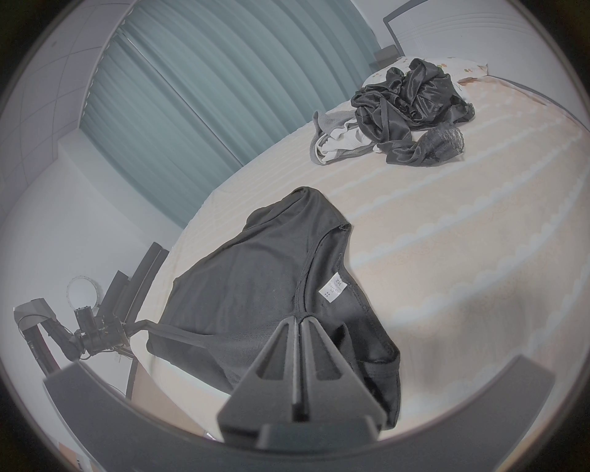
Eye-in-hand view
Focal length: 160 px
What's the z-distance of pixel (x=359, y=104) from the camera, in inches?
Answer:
About 10.2in.
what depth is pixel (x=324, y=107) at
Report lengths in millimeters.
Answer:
About 1184mm.
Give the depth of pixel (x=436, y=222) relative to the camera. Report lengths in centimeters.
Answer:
About 14.5cm.
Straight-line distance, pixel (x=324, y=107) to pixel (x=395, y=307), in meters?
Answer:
About 1.633m.
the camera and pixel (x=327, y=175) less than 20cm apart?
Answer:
No.
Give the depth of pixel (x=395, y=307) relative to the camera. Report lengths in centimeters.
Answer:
About 12.7cm.
